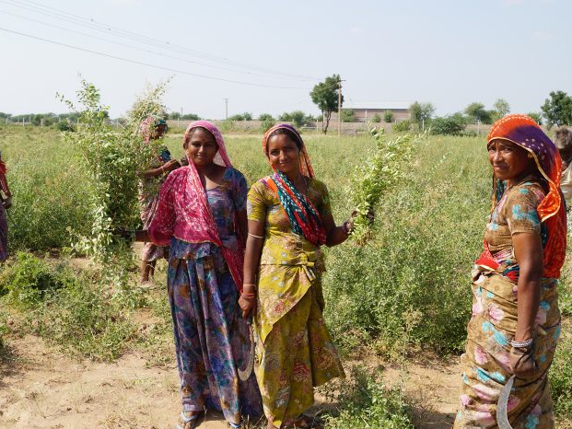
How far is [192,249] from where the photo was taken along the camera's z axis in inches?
124

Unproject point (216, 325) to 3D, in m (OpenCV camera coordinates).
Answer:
(-0.41, 0.66, 3.23)

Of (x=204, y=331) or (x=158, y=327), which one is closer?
(x=204, y=331)

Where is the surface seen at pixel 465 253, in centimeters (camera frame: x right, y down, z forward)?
(150, 33, 459)

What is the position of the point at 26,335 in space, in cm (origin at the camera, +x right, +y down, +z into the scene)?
(-225, 105, 467)

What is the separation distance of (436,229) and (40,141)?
2126 cm

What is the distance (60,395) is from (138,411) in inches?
24.6

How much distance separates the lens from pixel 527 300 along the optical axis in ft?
7.31

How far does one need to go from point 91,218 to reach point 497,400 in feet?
9.23

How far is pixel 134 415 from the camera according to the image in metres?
3.52

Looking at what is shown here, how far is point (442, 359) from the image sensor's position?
426cm

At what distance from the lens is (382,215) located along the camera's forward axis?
416cm

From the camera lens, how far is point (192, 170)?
3159 millimetres

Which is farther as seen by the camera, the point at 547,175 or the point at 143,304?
the point at 143,304

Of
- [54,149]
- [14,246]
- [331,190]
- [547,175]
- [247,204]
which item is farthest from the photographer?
[54,149]

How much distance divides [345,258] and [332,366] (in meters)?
1.58

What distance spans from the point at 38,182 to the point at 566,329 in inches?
313

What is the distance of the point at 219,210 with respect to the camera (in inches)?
123

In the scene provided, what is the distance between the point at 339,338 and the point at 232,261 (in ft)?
4.89

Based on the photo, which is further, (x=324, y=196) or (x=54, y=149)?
(x=54, y=149)

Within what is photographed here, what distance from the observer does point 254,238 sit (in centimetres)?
296

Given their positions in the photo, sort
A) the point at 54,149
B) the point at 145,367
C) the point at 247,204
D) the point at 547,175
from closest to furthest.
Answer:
the point at 547,175 → the point at 247,204 → the point at 145,367 → the point at 54,149

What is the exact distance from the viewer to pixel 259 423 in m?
3.29
